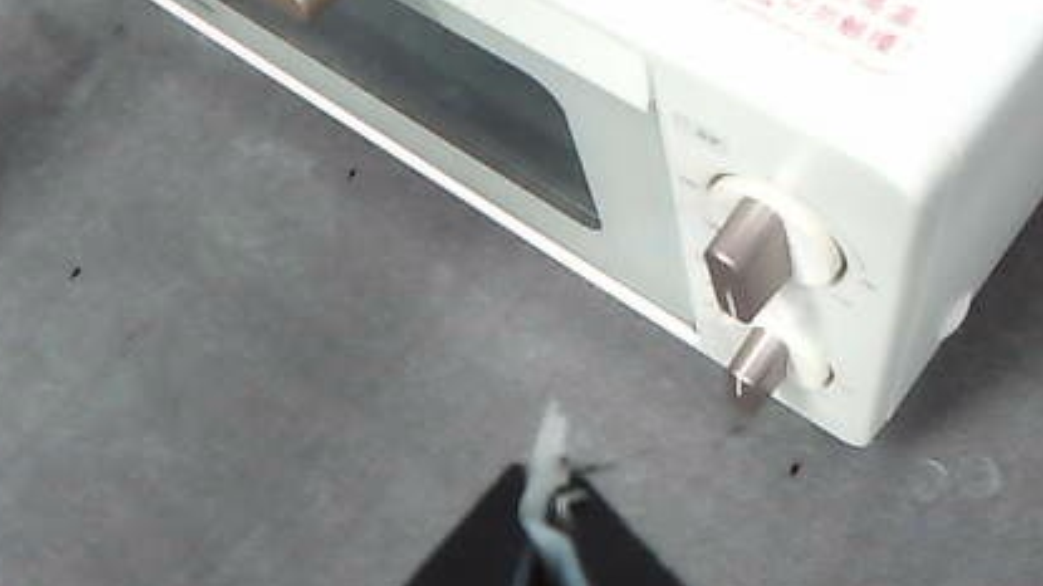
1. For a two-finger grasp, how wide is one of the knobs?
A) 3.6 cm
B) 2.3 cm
B
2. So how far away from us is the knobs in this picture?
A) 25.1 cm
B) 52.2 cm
A
